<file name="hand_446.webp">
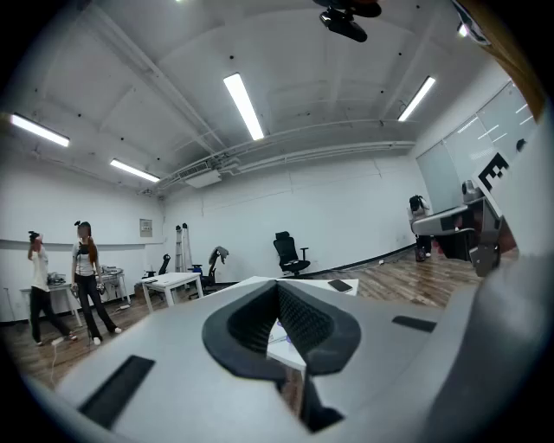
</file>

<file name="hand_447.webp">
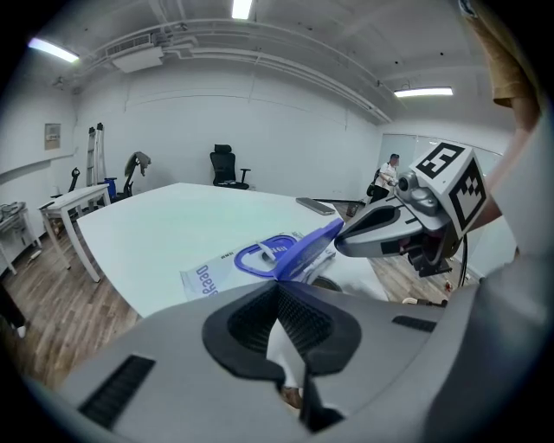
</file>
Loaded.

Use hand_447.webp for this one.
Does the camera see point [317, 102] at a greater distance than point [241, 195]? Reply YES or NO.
YES
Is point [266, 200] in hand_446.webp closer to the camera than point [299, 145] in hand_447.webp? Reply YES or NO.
NO
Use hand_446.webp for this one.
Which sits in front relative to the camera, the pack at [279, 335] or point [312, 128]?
the pack at [279, 335]
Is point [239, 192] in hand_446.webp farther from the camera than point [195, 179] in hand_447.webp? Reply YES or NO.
YES
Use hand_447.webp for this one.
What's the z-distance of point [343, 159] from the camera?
3.16 m
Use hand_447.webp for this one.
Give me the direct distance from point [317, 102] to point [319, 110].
0.20 m
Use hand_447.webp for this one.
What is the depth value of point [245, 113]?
2.13 m
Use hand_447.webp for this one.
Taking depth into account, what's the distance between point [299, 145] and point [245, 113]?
1.32 m
